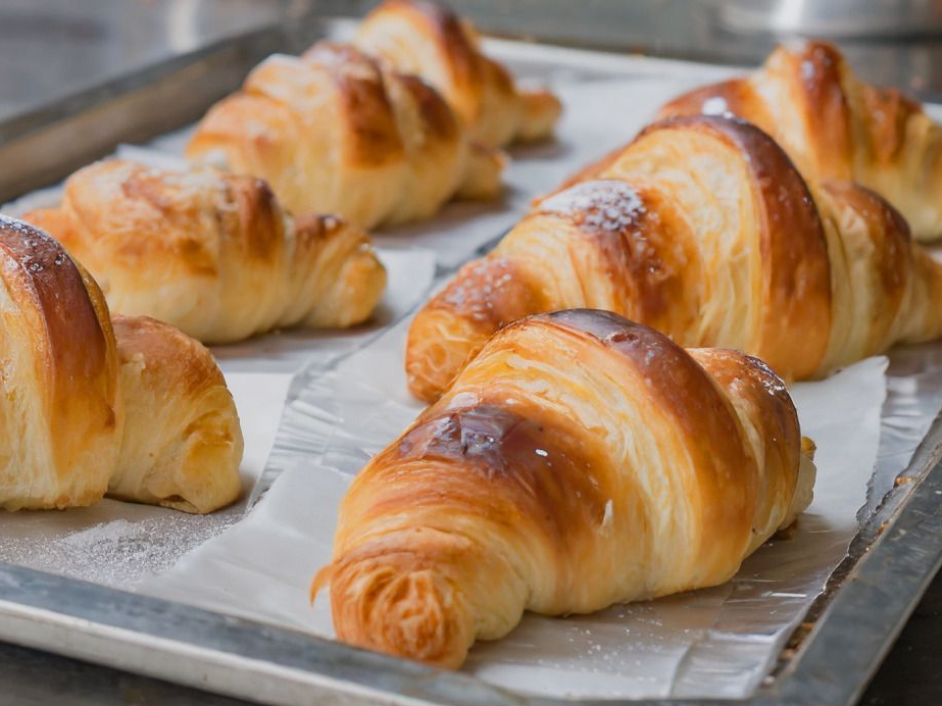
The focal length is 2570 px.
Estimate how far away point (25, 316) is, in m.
0.582
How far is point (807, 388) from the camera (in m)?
0.665
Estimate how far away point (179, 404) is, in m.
0.604
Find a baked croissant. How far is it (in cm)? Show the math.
Position in the image: (703, 259)
Endpoints: (417, 314), (938, 263)
Size in the image = √((938 − 417)² + (314 − 263)²) = 523 px
Real size ≈ 13.5 cm
Depth = focal length × real size / size in the image = 2570 × 13.5 / 523 = 66.3 cm
